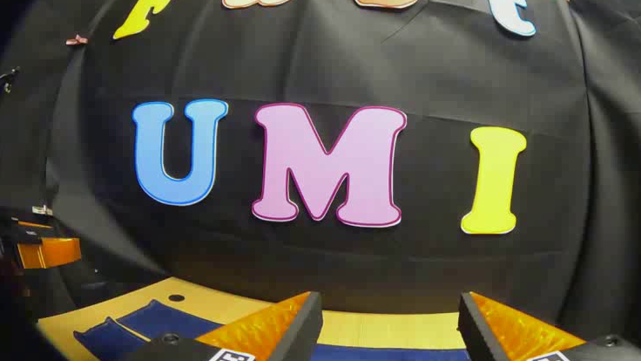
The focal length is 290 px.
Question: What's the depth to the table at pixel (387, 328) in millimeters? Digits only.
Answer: 588

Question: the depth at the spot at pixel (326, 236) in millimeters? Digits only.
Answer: 648

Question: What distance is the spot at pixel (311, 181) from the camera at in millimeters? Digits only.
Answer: 631

